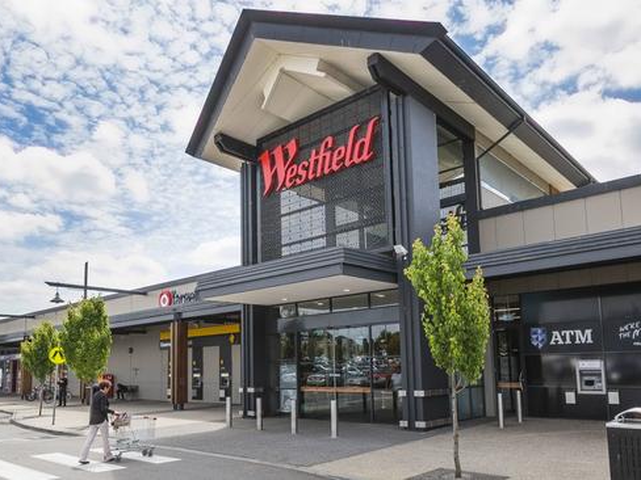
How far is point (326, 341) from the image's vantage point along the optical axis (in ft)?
64.5

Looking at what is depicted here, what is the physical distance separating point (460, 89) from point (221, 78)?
7.86 metres

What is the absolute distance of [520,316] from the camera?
19123 millimetres

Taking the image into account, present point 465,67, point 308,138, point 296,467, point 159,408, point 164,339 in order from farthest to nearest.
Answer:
point 164,339 → point 159,408 → point 308,138 → point 465,67 → point 296,467

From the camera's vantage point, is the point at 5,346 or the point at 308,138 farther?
the point at 5,346

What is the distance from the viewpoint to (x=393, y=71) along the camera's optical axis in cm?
1740

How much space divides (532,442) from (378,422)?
204 inches

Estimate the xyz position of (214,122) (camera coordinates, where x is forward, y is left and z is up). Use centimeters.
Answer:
(2212, 359, 399)

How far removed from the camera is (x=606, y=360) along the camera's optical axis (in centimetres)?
1725

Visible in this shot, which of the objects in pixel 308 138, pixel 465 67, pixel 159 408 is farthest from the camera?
pixel 159 408

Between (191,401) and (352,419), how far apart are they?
13.7 m

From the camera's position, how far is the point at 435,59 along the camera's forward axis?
664 inches

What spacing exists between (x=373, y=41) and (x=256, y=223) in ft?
26.0

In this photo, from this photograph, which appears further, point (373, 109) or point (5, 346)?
point (5, 346)

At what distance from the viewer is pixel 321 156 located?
19954 mm

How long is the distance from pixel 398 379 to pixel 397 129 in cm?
676

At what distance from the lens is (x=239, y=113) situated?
71.1 feet

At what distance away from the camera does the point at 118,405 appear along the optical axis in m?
29.2

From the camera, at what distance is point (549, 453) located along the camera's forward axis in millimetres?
12436

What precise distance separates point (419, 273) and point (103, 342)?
1583 centimetres

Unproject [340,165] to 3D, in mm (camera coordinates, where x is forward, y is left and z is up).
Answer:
(19320, -601, 2198)

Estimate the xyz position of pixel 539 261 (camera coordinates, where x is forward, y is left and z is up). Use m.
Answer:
(15.11, -5.05, -0.50)

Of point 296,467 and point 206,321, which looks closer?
point 296,467
